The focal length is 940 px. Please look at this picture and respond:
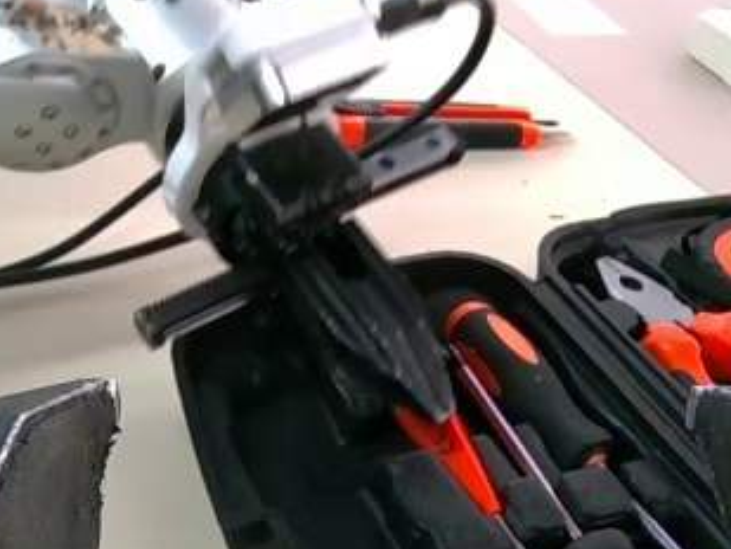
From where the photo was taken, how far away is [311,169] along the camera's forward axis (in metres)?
0.289

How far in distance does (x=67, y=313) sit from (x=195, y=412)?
0.106m

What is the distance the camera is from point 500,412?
309mm

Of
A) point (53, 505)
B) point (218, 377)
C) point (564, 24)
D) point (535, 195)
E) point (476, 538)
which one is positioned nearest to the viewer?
point (53, 505)

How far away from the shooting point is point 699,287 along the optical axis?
374 millimetres

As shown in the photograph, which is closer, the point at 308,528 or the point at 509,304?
the point at 308,528

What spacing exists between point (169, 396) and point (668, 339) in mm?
180

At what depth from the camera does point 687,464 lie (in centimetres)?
28.6

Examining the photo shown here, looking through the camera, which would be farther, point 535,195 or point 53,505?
point 535,195

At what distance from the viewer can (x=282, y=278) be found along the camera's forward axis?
1.019 feet

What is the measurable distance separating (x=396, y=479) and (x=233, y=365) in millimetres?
80

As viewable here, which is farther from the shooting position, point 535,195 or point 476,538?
point 535,195

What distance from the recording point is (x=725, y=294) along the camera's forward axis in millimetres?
367

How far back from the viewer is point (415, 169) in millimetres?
314

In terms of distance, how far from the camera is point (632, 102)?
58.1 cm

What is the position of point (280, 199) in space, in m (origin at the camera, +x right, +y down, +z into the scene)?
(-0.025, -0.022, 0.283)

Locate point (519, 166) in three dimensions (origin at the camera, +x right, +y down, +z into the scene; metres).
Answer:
(0.081, -0.056, 0.505)

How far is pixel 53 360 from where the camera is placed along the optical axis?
0.349 meters

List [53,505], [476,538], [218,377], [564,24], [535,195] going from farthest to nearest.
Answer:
[564,24] → [535,195] → [218,377] → [476,538] → [53,505]

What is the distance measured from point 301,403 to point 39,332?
0.115m

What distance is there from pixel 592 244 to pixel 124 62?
20.1 cm

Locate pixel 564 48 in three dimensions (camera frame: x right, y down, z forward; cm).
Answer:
(13.2, -14.9, 64.8)

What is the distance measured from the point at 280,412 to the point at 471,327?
7.6 centimetres
